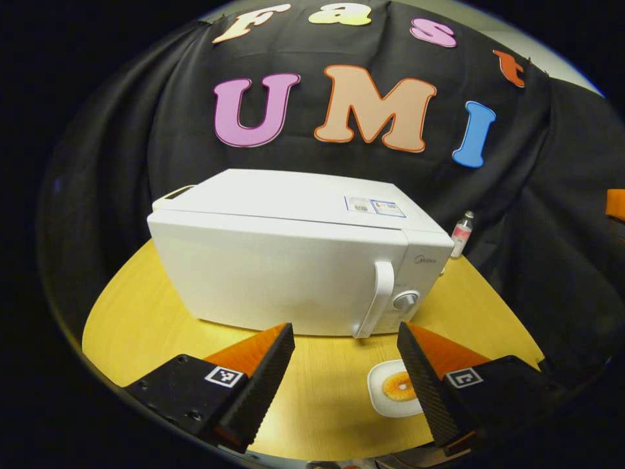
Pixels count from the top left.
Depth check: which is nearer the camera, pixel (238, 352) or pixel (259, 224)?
Pixel (238, 352) is nearer the lens.
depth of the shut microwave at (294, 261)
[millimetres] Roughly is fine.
It's about 232 mm away.
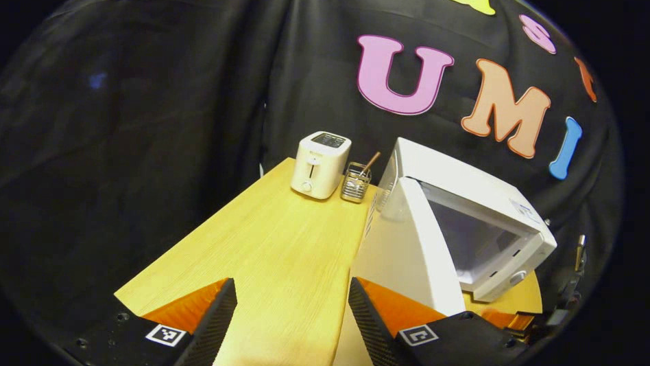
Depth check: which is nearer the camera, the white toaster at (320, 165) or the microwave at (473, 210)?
The microwave is nearer the lens.
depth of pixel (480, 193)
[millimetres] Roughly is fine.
It's about 320 mm away.
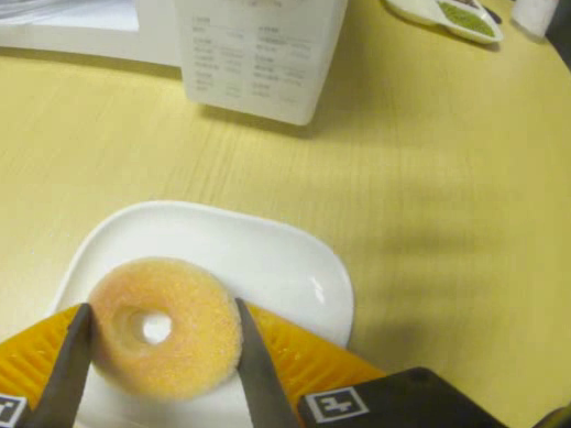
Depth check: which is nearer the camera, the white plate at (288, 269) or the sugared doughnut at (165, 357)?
The sugared doughnut is nearer the lens.
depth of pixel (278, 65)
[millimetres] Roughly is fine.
It's about 176 mm away.
